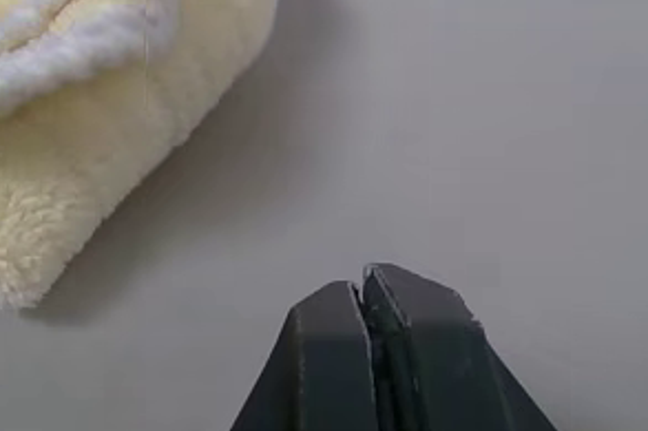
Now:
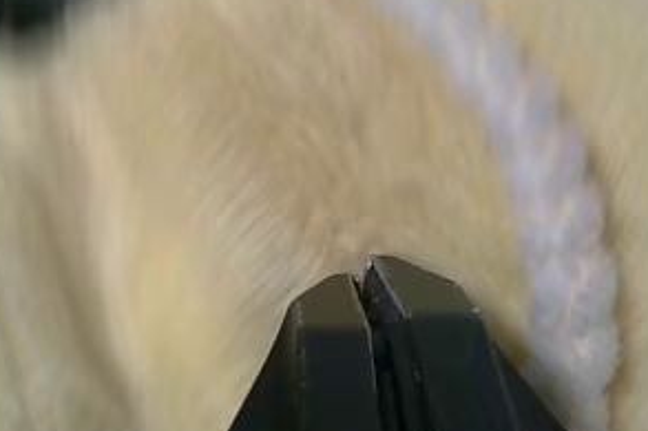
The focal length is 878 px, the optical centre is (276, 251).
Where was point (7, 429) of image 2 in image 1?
out of view
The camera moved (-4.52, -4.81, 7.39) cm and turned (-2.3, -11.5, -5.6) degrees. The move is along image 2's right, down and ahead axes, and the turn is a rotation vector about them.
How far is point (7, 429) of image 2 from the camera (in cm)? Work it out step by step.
In image 1: out of view, so can't triangulate
Estimated depth ≈ 10.8 cm
